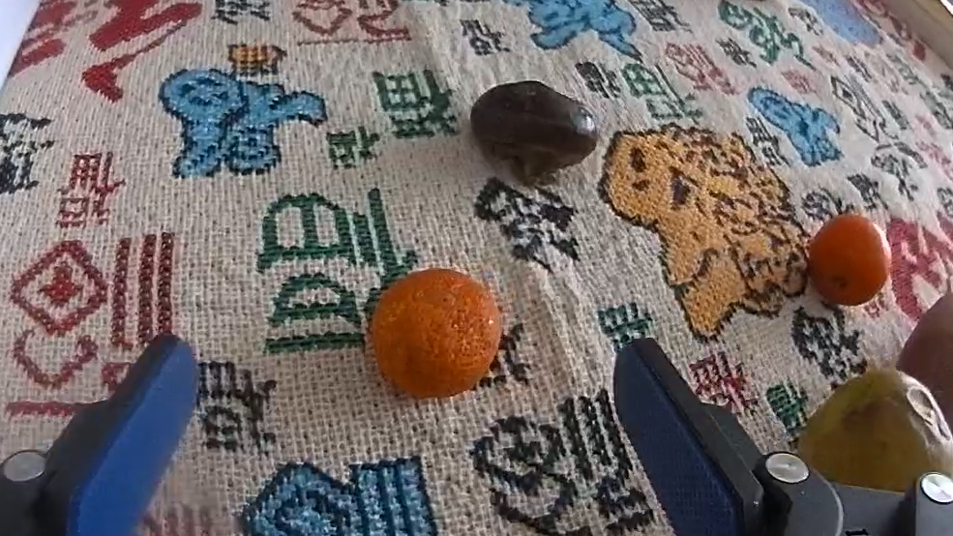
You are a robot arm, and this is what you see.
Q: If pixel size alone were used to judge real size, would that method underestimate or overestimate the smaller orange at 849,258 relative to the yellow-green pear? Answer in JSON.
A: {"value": "underestimate"}
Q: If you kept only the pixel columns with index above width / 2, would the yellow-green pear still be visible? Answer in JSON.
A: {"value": "yes"}
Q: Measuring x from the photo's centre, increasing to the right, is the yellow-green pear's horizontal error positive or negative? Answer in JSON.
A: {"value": "positive"}
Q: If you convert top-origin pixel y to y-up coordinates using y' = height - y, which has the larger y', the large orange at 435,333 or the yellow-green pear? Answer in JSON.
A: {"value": "the large orange"}
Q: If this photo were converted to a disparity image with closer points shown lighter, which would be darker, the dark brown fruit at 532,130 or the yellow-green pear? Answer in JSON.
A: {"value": "the dark brown fruit"}
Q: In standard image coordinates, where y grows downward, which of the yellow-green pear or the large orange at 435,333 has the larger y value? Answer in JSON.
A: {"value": "the yellow-green pear"}
